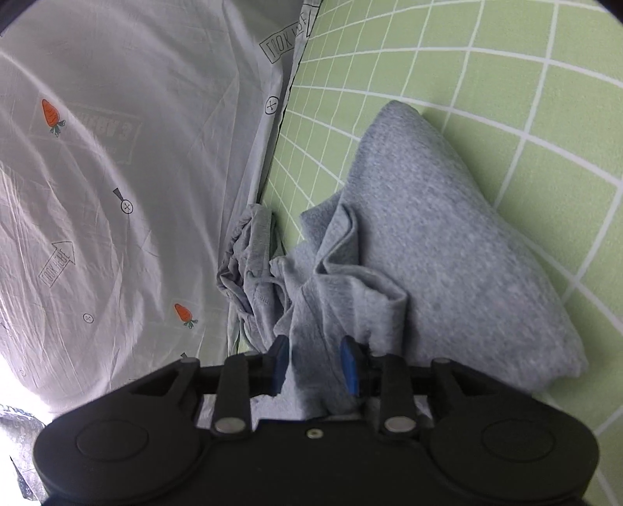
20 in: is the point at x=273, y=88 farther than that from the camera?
no
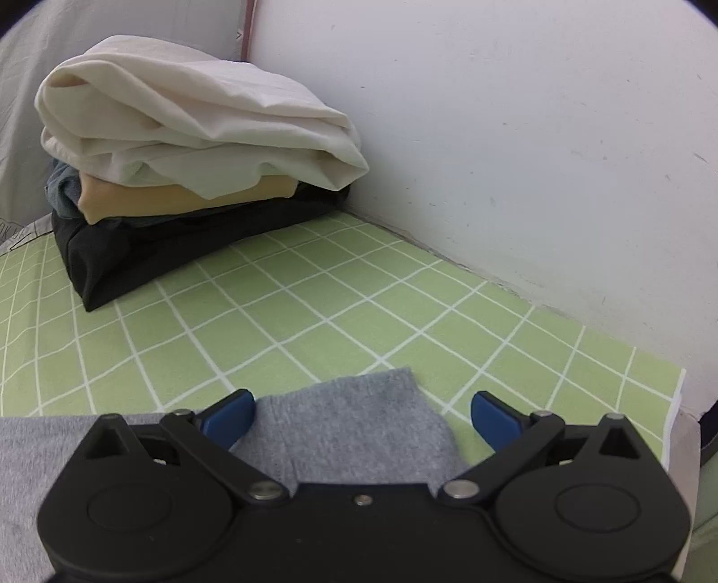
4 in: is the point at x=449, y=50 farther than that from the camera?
yes
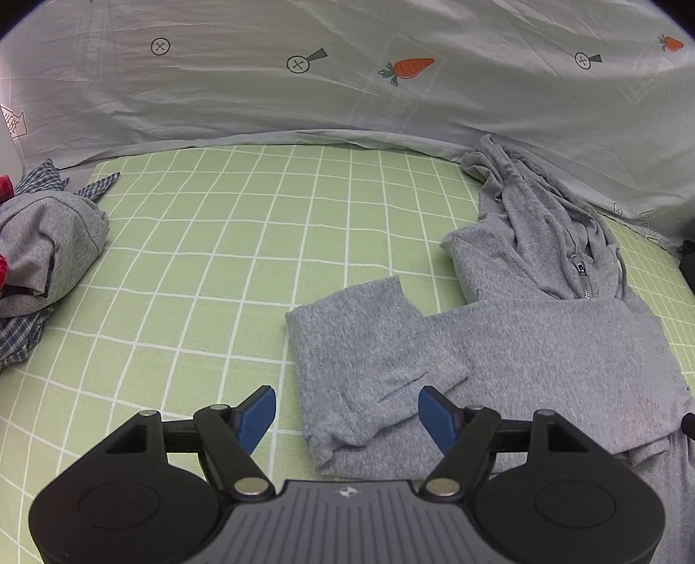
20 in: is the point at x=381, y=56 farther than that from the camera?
no
